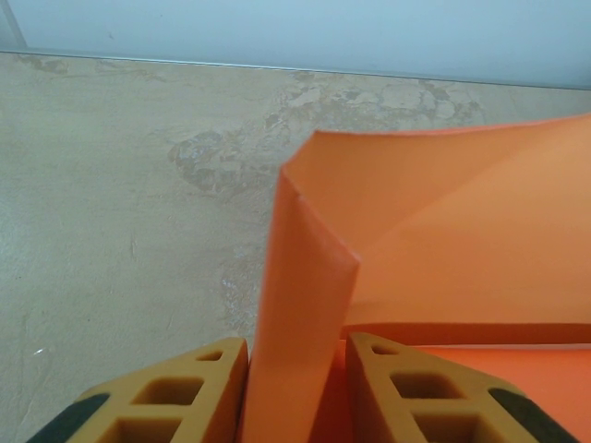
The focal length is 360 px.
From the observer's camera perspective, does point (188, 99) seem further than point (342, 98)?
No

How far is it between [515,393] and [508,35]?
625mm

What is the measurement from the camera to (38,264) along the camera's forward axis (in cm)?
24.5

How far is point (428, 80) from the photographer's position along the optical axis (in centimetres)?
48.0

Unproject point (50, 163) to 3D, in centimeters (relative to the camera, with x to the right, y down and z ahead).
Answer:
(-20.1, -4.6, 29.6)

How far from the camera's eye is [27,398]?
200 millimetres

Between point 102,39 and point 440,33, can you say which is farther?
point 440,33

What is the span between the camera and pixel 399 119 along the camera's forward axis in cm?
41.6

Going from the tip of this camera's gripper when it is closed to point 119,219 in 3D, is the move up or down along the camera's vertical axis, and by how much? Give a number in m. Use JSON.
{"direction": "up", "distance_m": 0.034}

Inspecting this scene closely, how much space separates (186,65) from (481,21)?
0.41 m

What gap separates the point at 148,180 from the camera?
303mm

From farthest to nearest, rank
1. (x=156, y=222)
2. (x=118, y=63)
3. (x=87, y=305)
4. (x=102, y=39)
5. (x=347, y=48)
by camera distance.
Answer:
(x=347, y=48) → (x=102, y=39) → (x=118, y=63) → (x=156, y=222) → (x=87, y=305)

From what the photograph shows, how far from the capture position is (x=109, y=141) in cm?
32.2

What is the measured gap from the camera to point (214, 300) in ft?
0.83

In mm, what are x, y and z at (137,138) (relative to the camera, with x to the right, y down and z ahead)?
(-142, -74, 329)

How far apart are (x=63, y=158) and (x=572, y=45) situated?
727 mm

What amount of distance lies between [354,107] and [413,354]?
375 millimetres

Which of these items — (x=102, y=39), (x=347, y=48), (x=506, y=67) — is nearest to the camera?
(x=102, y=39)

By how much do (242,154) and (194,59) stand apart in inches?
8.96

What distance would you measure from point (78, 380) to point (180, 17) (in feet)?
1.34

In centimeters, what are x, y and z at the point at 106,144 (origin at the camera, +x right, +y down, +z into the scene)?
(-16.5, -6.7, 31.9)

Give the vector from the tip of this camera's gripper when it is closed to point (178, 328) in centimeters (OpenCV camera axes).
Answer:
(-7.5, 3.8, 14.3)

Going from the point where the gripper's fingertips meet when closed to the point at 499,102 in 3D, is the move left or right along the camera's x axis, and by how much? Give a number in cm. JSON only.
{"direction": "right", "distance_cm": 27.7}

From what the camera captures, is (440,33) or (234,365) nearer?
(234,365)

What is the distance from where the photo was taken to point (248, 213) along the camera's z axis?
0.30 metres

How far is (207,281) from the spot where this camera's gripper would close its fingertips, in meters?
0.18

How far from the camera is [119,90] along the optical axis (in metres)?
0.36
